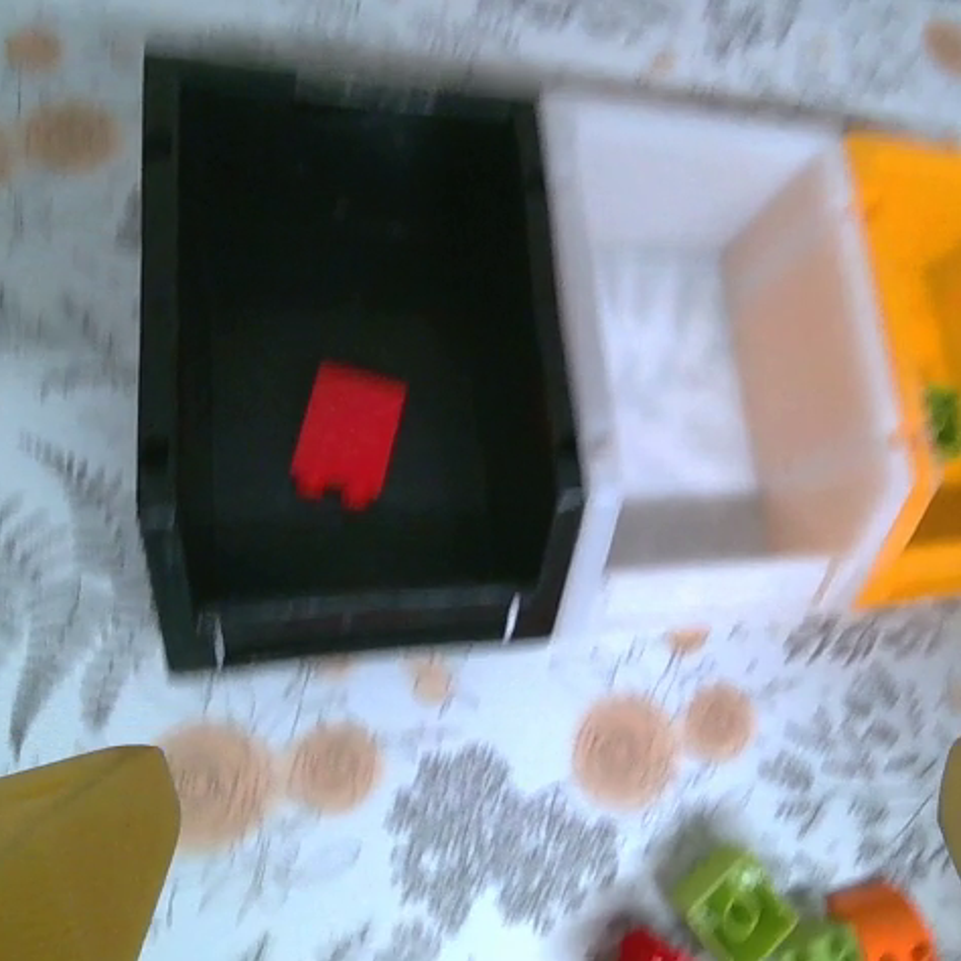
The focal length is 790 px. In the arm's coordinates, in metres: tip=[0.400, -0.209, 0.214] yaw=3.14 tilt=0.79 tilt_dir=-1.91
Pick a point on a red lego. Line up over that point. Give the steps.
Red lego: at (351, 416)
Where the gripper would land: (378, 741)
Gap right in the picture ≈ -0.016 m
Gap up in the picture ≈ 0.111 m
Picture right, in the arm's axes = (cos(yaw), sin(yaw)) = (cos(3.14), sin(3.14)) = (-1.000, 0.002)
Picture up, in the arm's axes = (-sin(yaw), cos(yaw)) = (-0.002, -1.000)
Move = gap right × picture right + gap up × picture up = -0.016 × (-1.000, 0.002) + 0.111 × (-0.002, -1.000) = (0.016, -0.111) m
Goal = tip + move = (0.400, -0.209) + (0.016, -0.111) = (0.416, -0.320) m
Distance to move = √(0.016² + (-0.111)²) = 0.112 m
Lined up to begin with (within 0.02 m)? 0.112 ≥ 0.02, so no
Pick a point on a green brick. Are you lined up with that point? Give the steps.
Green brick: at (726, 901)
Where the gripper would land: (378, 741)
Gap right in the picture ≈ 0.121 m
Gap up in the picture ≈ -0.057 m
Picture right, in the arm's axes = (cos(yaw), sin(yaw)) = (cos(3.14), sin(3.14)) = (-1.000, 0.002)
Picture up, in the arm's axes = (-sin(yaw), cos(yaw)) = (-0.002, -1.000)
Move = gap right × picture right + gap up × picture up = 0.121 × (-1.000, 0.002) + (-0.057) × (-0.002, -1.000) = (-0.121, 0.057) m
Goal = tip + move = (0.400, -0.209) + (-0.121, 0.057) = (0.279, -0.152) m
Distance to move = √((-0.121)² + 0.057²) = 0.134 m
Lined up (within 0.02 m)? 0.134 ≥ 0.02, so no
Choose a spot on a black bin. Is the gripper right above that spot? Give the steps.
Black bin: at (351, 224)
Where the gripper would land: (378, 741)
Gap right in the picture ≈ -0.020 m
Gap up in the picture ≈ 0.191 m
Picture right, in the arm's axes = (cos(yaw), sin(yaw)) = (cos(3.14), sin(3.14)) = (-1.000, 0.002)
Picture up, in the arm's axes = (-sin(yaw), cos(yaw)) = (-0.002, -1.000)
Move = gap right × picture right + gap up × picture up = -0.020 × (-1.000, 0.002) + 0.191 × (-0.002, -1.000) = (0.020, -0.191) m
Goal = tip + move = (0.400, -0.209) + (0.020, -0.191) = (0.420, -0.400) m
Distance to move = √(0.020² + (-0.191)²) = 0.192 m
Lined up (within 0.02 m)? 0.192 ≥ 0.02, so no
